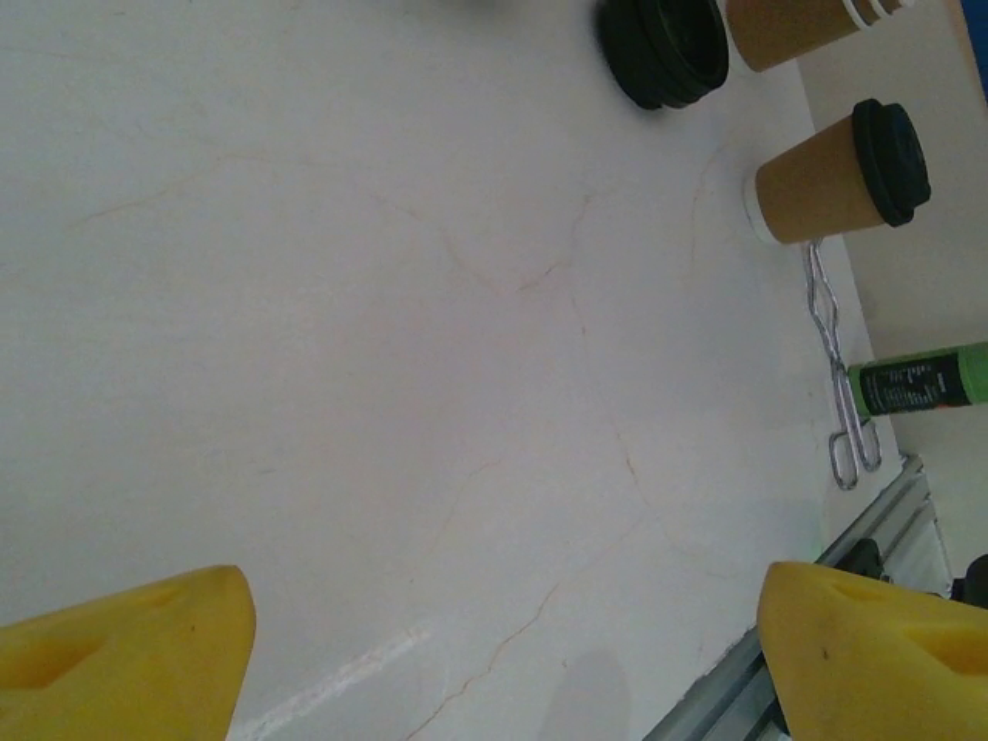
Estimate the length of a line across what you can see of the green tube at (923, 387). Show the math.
Real size ≈ 4.6 cm
Edge pixels: (917, 354), (927, 409)
Size in pixels = √((927 − 917)² + (409 − 354)²) = 56 px
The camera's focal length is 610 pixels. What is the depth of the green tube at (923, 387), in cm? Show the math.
Distance = focal length × real size / size in pixels = 610 × 4.6 / 56 = 50.1 cm
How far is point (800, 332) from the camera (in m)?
0.488
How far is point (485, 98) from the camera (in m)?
0.288
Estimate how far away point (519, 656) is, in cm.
24.1
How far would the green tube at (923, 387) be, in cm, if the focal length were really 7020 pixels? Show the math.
Distance = focal length × real size / size in pixels = 7020 × 4.6 / 56 = 576.6 cm
